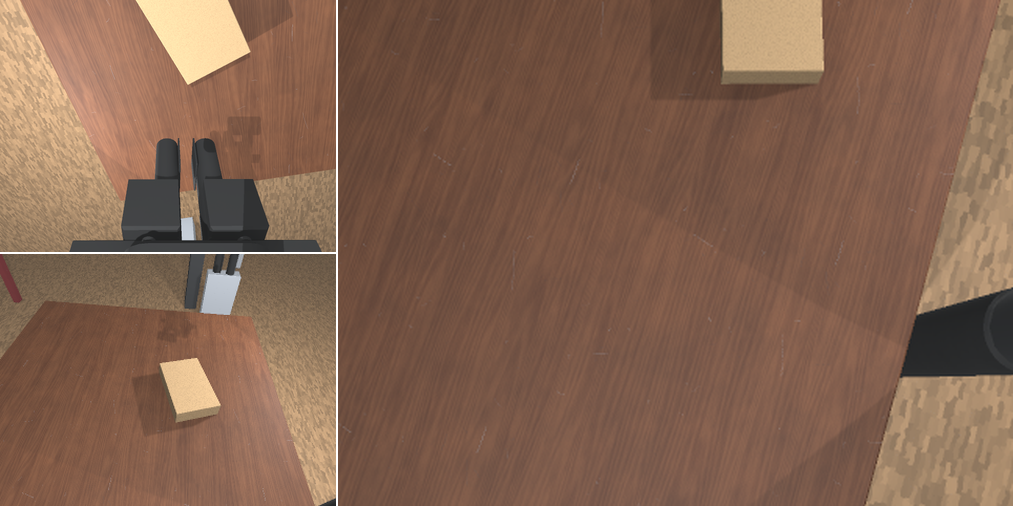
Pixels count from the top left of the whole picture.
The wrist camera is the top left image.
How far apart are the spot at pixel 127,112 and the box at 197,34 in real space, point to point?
19.7 cm.
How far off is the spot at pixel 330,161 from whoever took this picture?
57.2 cm.
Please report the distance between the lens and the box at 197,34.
38.8 cm.
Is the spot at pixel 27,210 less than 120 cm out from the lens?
No.
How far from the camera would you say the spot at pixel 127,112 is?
50.8 cm.
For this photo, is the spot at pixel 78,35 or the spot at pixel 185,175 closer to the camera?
The spot at pixel 78,35.
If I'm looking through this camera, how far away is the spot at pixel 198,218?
200.7 cm.
